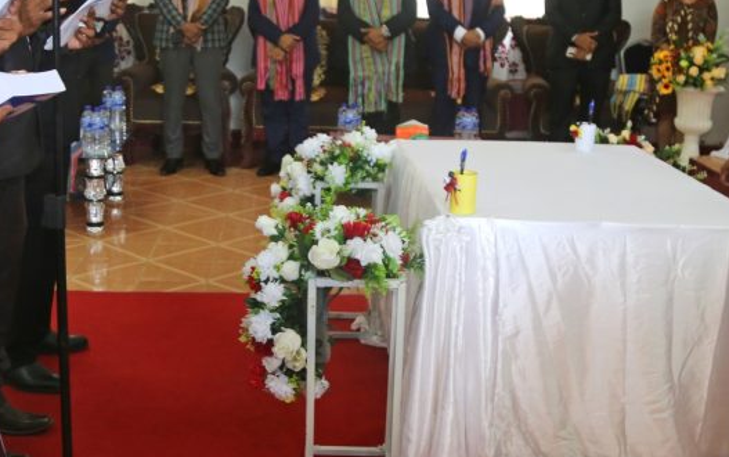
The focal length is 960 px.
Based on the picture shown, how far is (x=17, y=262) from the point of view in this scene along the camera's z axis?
9.76 ft

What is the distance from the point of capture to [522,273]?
2.70 m

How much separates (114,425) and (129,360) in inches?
20.1

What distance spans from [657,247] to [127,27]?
210 inches

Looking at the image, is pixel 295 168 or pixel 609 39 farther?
pixel 609 39

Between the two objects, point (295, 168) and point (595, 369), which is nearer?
point (595, 369)

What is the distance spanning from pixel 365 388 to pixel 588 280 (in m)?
1.06

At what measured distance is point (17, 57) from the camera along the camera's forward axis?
2797 millimetres

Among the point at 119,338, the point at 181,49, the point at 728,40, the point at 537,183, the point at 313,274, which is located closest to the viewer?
the point at 313,274

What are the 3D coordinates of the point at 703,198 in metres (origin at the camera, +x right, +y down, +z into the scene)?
(1.07, -0.09, 3.05)

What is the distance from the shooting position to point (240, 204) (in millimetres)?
5975

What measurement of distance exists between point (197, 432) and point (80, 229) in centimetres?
254

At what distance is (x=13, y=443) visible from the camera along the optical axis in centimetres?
295

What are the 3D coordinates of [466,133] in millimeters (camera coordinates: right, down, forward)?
(701, -651, 6601)

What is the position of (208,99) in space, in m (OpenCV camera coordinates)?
(-1.10, -0.91, 6.72)

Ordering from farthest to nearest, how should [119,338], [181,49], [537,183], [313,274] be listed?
[181,49] > [119,338] > [537,183] > [313,274]

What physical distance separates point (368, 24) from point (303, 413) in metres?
4.05

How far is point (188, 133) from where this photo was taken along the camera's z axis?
7.18 metres

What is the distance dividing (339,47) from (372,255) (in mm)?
4874

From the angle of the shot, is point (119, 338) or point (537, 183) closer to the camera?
point (537, 183)

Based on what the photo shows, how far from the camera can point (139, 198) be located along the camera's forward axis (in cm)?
602

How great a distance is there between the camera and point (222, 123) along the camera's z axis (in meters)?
6.82

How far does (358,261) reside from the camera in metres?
2.55
